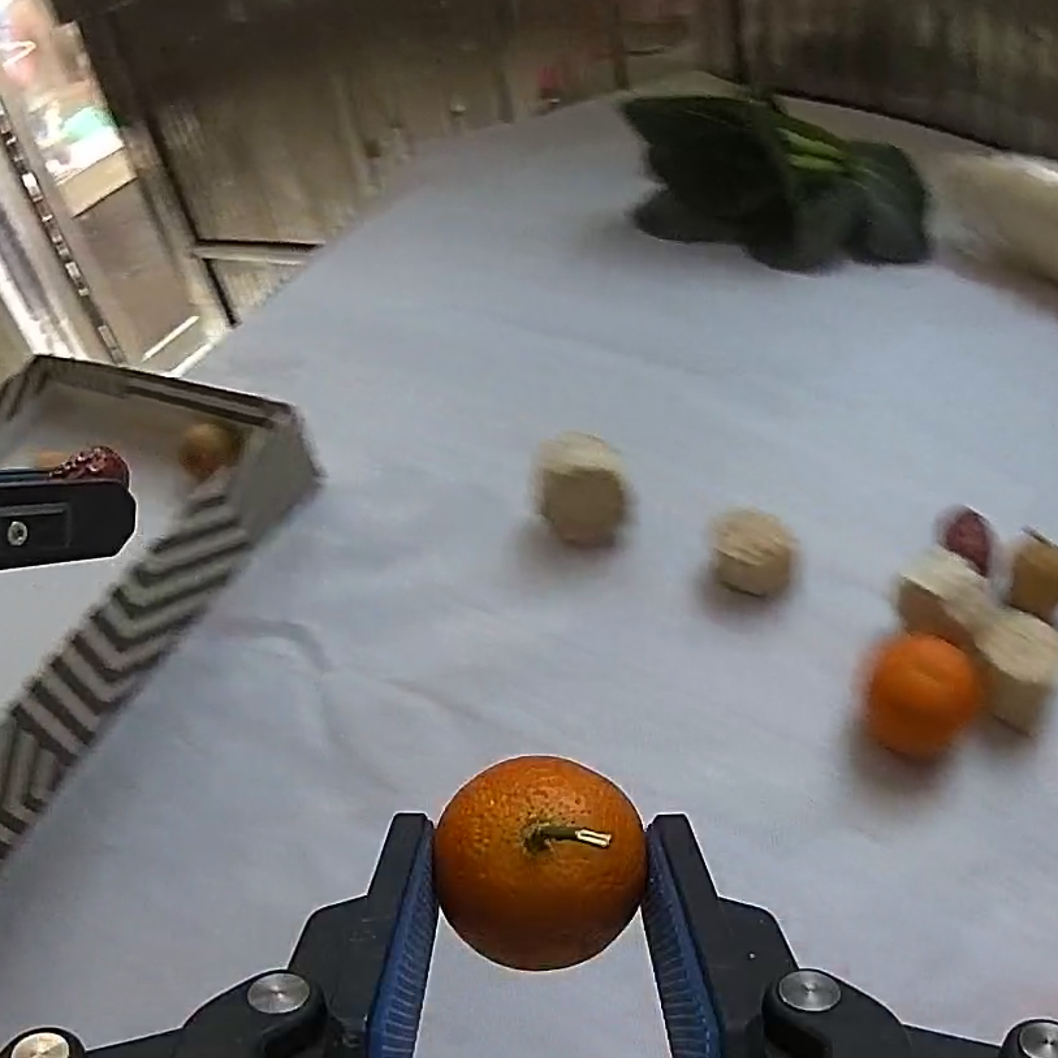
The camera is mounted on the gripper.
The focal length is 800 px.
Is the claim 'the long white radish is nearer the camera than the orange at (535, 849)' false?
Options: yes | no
yes
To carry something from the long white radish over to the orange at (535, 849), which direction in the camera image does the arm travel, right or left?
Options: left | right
left
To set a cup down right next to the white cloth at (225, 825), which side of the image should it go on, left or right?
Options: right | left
left
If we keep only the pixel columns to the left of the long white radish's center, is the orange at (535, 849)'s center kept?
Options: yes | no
yes
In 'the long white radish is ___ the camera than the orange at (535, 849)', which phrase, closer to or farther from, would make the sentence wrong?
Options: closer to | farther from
closer to
